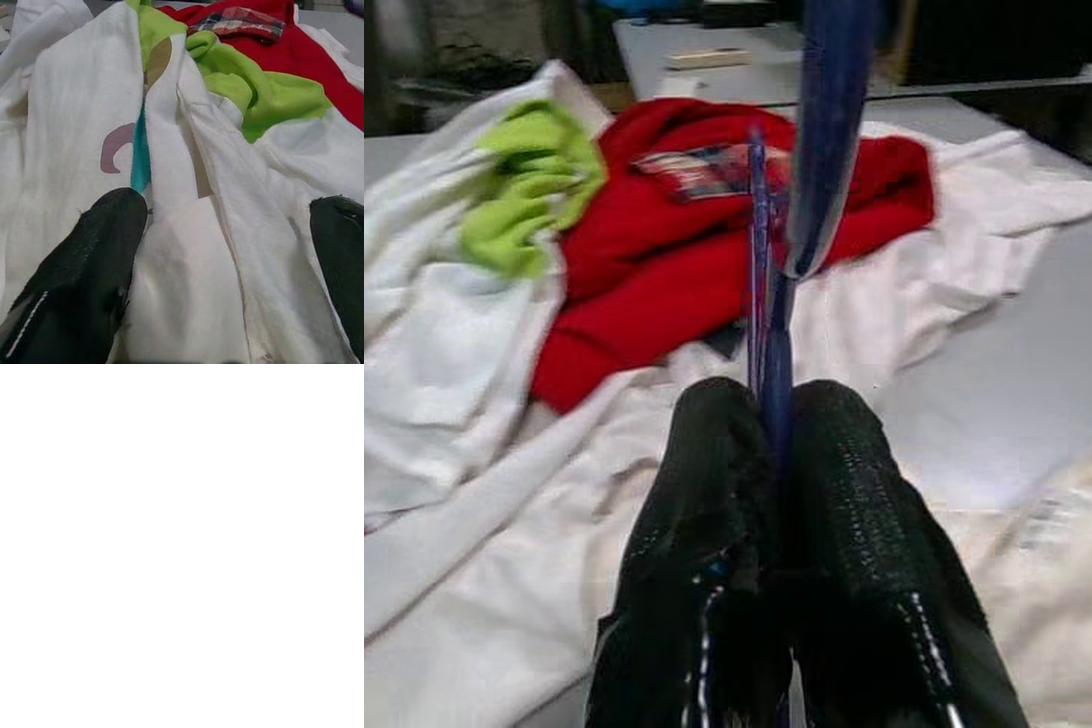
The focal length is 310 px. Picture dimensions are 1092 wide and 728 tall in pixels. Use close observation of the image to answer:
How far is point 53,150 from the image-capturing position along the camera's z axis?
5.90 inches

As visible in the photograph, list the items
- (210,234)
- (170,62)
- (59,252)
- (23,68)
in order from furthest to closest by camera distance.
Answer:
(23,68) > (170,62) > (210,234) > (59,252)

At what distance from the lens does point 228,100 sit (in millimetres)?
145

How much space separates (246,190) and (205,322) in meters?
0.044

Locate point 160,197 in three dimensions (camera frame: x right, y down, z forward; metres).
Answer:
(-0.007, 0.006, 0.109)

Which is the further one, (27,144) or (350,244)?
(27,144)

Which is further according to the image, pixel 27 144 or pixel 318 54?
pixel 318 54

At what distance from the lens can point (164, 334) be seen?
8.0cm

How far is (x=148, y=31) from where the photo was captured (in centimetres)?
16.5

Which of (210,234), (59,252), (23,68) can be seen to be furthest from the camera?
(23,68)

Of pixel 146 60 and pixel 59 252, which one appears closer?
pixel 59 252

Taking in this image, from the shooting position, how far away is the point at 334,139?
154mm

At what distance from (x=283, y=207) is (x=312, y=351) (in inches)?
2.28

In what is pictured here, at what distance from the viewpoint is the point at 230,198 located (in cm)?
9.8

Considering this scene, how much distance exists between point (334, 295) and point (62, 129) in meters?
0.135

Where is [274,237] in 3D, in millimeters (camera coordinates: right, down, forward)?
(28, 17, 93)

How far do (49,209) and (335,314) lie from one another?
0.369ft

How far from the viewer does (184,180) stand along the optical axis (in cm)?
11.2

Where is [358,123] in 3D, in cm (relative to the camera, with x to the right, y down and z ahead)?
(10.8, -3.6, 18.2)

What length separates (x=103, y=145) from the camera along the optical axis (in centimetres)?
13.2

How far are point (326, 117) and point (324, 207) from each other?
0.087 m

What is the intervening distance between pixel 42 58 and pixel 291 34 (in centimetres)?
19.7

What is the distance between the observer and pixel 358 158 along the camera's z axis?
0.147 m
